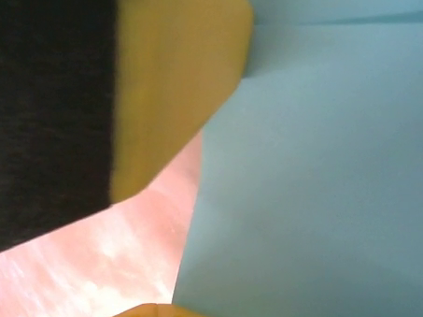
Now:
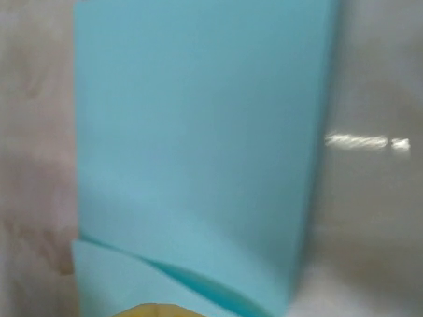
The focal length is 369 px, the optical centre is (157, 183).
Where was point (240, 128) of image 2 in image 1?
out of view
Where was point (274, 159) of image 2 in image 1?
out of view
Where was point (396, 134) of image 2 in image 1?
out of view
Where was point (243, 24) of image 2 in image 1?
out of view
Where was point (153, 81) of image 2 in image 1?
out of view
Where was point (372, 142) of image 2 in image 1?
out of view
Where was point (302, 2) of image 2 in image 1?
out of view
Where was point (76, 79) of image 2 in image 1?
out of view
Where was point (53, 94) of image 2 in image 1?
out of view
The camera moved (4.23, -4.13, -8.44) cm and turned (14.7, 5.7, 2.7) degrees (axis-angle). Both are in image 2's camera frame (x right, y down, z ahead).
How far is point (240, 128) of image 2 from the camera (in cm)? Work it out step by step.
Match in image 1: out of view, so can't triangulate
Estimated depth ≈ 11.2 cm
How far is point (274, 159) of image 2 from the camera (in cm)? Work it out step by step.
Match in image 1: out of view, so can't triangulate
Estimated depth ≈ 10.7 cm
